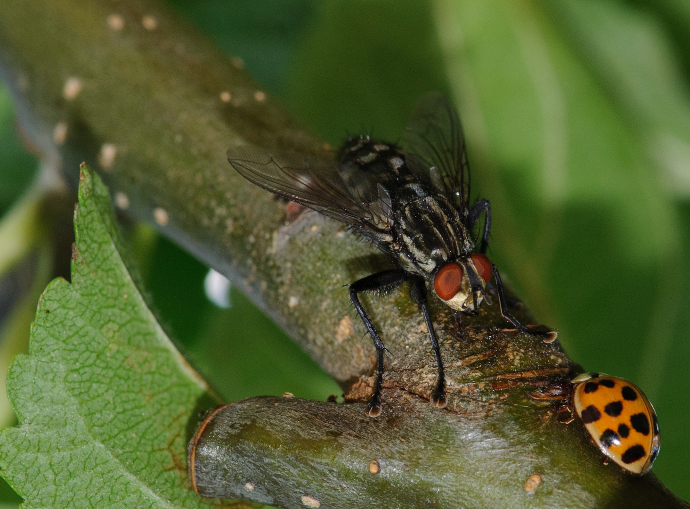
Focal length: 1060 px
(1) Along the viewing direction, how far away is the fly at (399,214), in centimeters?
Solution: around 6.2 centimeters
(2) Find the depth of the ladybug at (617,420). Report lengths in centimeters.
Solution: around 4.6 centimeters
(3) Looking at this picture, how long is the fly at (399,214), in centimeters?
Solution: around 1.6 centimeters
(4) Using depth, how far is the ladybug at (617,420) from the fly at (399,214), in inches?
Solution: around 0.8 inches
